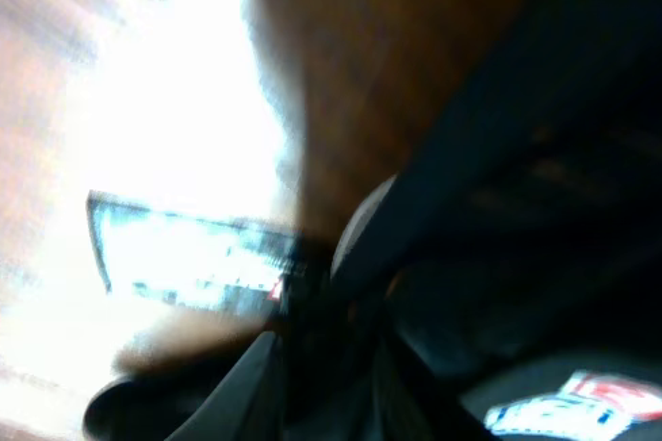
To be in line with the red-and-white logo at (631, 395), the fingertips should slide 0.07 m right.
